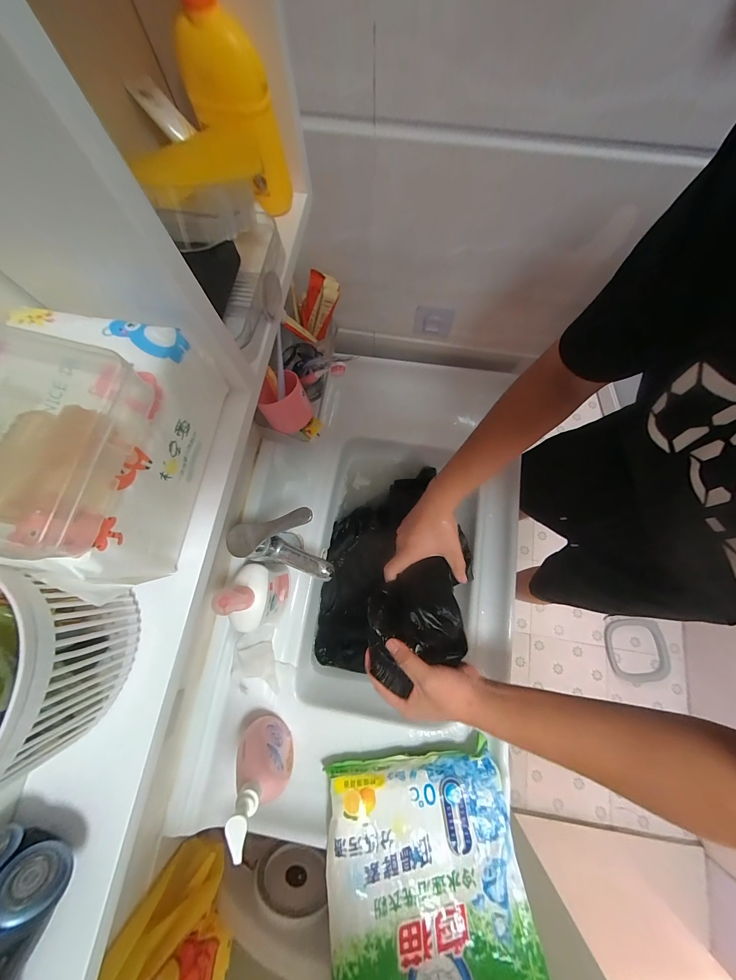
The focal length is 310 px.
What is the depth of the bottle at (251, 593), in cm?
47.8
